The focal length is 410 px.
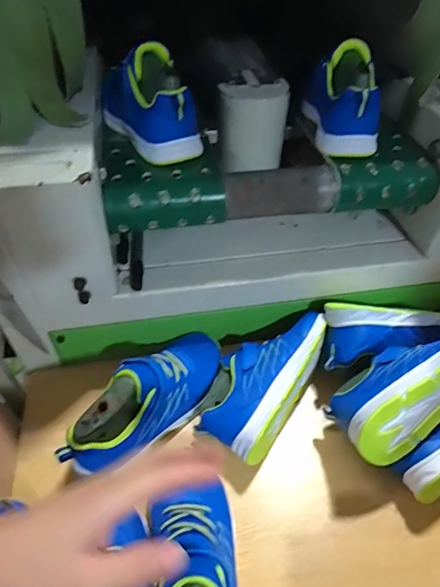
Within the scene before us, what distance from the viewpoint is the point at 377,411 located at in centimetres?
42.7

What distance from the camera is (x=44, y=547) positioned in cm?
24.3

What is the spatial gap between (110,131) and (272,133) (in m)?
0.23

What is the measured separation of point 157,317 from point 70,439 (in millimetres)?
186

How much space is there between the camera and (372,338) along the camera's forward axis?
0.53 meters

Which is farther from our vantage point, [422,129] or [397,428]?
[422,129]

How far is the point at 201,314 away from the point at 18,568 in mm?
369

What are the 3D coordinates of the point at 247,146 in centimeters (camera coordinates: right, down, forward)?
(3.8, -20.5, 57.6)

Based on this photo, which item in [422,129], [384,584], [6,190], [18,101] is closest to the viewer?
[6,190]

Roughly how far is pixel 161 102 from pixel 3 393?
0.41m

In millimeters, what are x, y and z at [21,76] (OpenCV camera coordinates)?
(-228, -250, 474)

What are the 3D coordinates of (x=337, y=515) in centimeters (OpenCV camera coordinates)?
(13.5, 25.5, 47.3)

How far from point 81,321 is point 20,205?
0.18m

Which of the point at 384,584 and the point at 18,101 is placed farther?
the point at 18,101

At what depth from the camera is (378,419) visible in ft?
1.41

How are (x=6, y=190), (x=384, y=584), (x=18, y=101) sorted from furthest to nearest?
(x=18, y=101) > (x=384, y=584) > (x=6, y=190)

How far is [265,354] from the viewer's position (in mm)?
535

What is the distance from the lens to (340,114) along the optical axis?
1.624ft

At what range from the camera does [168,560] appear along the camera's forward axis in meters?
0.26

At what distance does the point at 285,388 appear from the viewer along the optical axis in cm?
49.1

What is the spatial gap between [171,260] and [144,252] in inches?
1.48

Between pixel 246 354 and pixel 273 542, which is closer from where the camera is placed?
pixel 273 542

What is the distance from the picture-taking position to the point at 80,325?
1.748 ft
